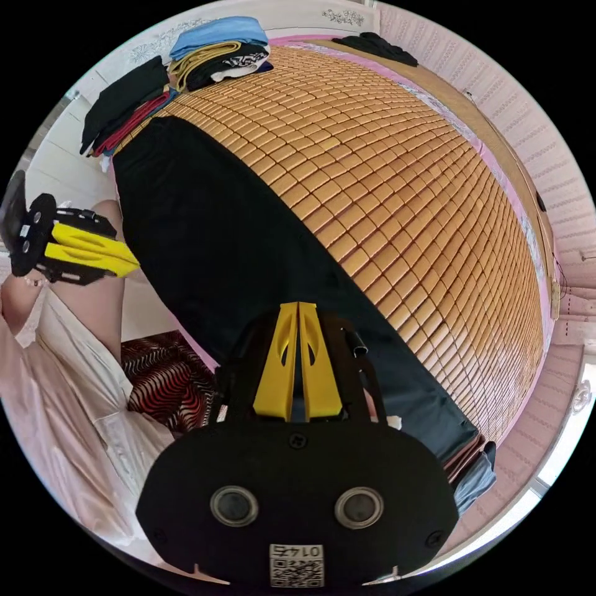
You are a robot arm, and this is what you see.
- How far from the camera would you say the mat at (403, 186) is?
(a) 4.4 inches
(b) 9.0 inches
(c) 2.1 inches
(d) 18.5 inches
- b
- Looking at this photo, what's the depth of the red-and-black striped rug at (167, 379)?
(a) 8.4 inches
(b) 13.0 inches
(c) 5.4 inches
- b
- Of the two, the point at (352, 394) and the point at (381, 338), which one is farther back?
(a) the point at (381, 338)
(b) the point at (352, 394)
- a
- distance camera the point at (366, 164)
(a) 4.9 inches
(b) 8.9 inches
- b
